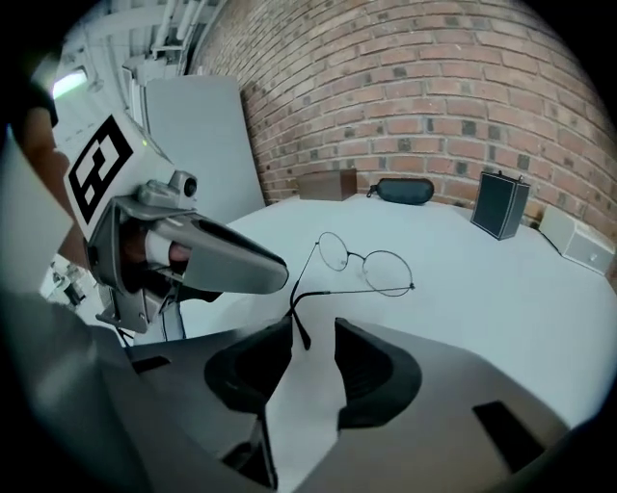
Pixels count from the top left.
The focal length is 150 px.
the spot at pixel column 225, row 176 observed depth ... 647 mm
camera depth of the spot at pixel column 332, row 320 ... 144 mm
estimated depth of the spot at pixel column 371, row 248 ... 229 mm
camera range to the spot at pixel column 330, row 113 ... 426 mm
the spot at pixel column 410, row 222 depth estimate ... 278 mm
